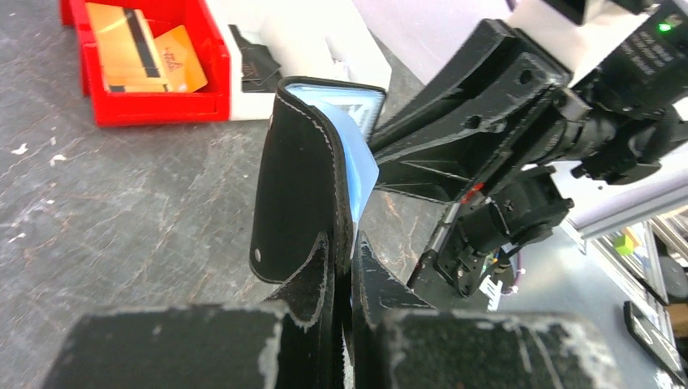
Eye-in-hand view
Q: Kindly provide the distance between the red bin at pixel 153,109 and pixel 156,190.
A: 76 mm
Q: What is the distance between pixel 152,120 and pixel 520,252, measured point to point?
A: 570 mm
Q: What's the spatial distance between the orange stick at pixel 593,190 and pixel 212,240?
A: I can't find the orange stick in this picture.
